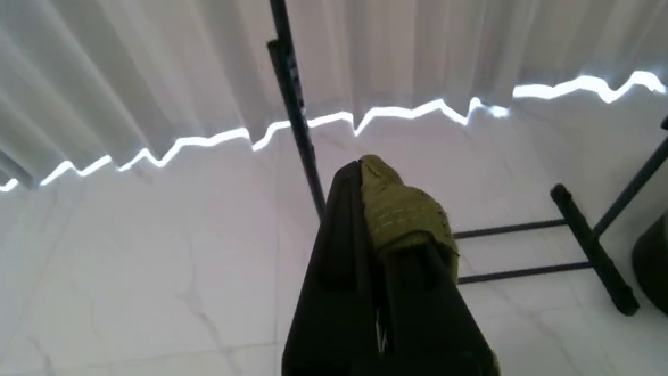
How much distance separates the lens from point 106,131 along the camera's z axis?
53.67 inches

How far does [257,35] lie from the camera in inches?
47.34

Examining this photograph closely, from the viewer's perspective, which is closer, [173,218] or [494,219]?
[494,219]

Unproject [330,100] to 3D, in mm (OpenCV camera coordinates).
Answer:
(-11, -332, 1407)

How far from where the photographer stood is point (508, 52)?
125.2 centimetres

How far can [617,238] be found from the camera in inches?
41.45

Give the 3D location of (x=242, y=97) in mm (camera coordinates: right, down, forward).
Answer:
(-325, -325, 1323)

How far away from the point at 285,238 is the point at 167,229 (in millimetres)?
420

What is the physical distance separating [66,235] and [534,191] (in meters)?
1.602

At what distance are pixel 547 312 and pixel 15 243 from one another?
5.662ft

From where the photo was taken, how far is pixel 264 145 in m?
1.454

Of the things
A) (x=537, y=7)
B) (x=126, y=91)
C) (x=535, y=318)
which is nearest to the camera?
(x=535, y=318)

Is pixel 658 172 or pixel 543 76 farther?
pixel 543 76

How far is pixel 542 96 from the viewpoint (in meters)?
1.443

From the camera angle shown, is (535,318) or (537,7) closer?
(535,318)

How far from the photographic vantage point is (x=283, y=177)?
1.348 m

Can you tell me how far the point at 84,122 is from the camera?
51.52 inches

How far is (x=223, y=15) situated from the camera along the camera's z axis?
112.6cm

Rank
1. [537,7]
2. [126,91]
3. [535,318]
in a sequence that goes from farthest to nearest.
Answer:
[126,91] > [537,7] > [535,318]

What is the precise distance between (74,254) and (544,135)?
5.555ft

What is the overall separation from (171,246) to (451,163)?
99.4 centimetres

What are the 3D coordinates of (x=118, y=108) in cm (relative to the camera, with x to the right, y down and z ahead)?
(-77.1, -28.4, 131.0)

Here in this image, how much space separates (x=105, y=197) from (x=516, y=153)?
151.1 centimetres
